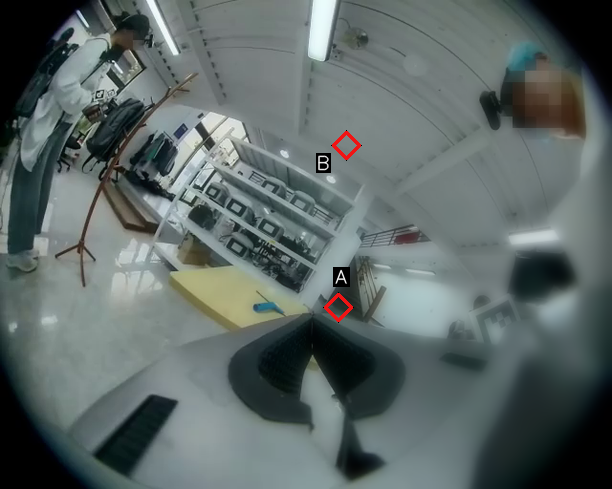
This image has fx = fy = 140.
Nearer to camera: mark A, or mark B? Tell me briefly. Mark B is nearer the lens.
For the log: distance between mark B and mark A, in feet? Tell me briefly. Roughly 14.0 feet in a straight line.
